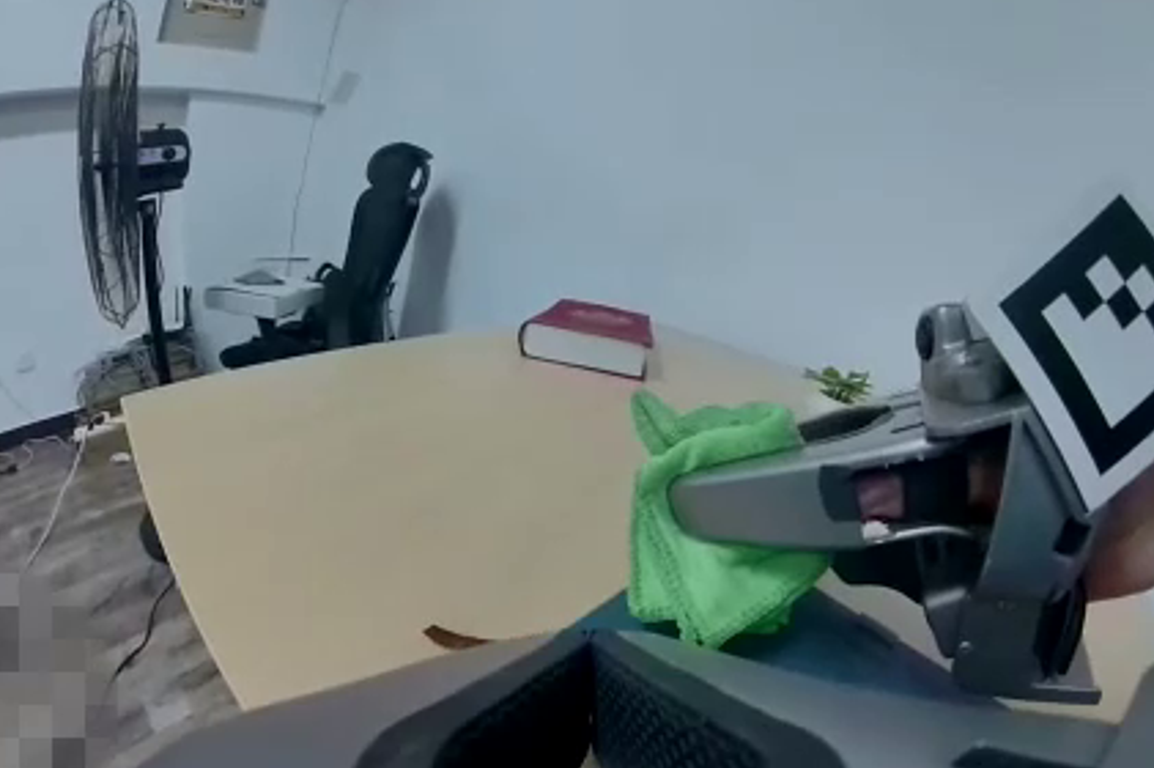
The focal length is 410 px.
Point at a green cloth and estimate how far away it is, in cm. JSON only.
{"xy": [719, 588], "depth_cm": 15.2}
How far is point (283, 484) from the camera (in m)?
0.228
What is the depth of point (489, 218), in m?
1.339
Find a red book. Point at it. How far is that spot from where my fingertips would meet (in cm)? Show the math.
Where the fingertips would meet: at (614, 613), depth ~ 11.0 cm
Red book: at (571, 333), depth ~ 53.3 cm
Ahead = object depth - fingertip depth = 53.3 - 11.0 = 42.3 cm
Right of the fingertips ~ -2.6 cm
Down from the fingertips ~ -17.0 cm
Total distance = sqrt(ahead**2 + right**2 + down**2) = sqrt(42.3**2 + (-2.6)**2 + (-17.0)**2) = 45.7 cm
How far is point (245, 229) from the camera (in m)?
1.556
